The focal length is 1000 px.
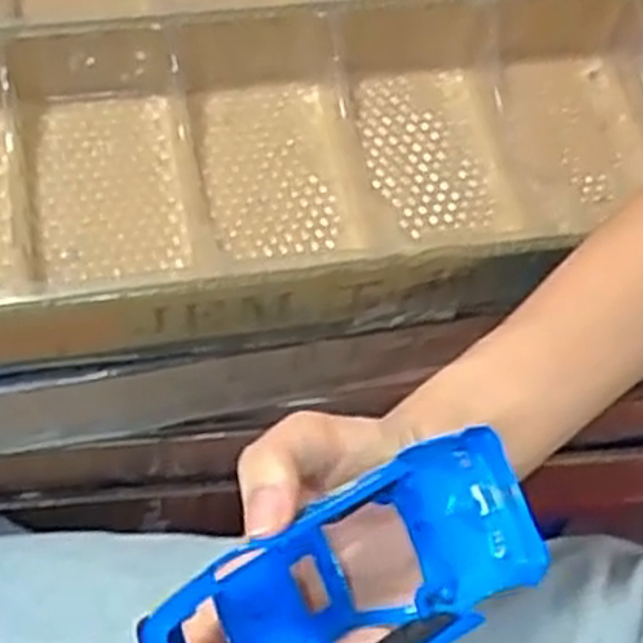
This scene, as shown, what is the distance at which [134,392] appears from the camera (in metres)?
0.454

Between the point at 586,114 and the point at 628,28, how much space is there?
4.9 centimetres

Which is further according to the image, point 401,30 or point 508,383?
point 401,30

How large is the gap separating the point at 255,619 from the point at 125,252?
217 millimetres

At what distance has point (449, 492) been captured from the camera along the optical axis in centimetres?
33.2

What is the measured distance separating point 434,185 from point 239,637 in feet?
0.908

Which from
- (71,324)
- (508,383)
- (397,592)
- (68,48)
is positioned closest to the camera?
(397,592)

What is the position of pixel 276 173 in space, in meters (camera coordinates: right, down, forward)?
(-0.023, -0.074, 0.500)

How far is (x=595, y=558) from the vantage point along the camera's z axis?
1.598 feet

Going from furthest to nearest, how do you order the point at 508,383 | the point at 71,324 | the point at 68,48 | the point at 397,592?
the point at 68,48, the point at 71,324, the point at 508,383, the point at 397,592

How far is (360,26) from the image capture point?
0.500 metres

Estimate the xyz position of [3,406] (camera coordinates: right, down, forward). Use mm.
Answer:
(-141, 37, 440)

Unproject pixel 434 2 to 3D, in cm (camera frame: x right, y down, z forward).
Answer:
(5.6, -15.9, 49.8)

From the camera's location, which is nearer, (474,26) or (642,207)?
(642,207)

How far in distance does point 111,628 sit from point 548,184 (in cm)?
30.3

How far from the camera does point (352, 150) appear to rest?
51.3 centimetres

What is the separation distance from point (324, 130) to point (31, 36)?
0.153 metres

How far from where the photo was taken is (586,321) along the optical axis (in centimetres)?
38.2

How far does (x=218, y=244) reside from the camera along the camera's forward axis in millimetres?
474

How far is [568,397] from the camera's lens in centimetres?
36.9

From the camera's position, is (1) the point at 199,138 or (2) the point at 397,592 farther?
(1) the point at 199,138

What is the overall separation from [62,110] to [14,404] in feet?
0.503

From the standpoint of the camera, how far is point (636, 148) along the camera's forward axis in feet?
1.777
